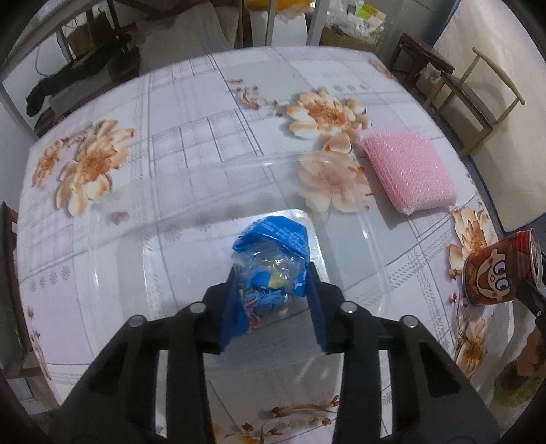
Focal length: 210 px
From the viewpoint of this photo, the surface at (x=205, y=262) is 14cm away.
The surface at (x=273, y=368) sits 11cm from the camera.
Of the surface at (x=236, y=103) and the surface at (x=445, y=202), the more remote from the camera is the surface at (x=236, y=103).
The surface at (x=247, y=269) and the surface at (x=371, y=289) sit about 9cm from each other.
A straight line from the surface at (x=445, y=202) to the surface at (x=273, y=368) would be 20cm long.
The surface at (x=236, y=103) and the surface at (x=293, y=392) are 26cm apart.
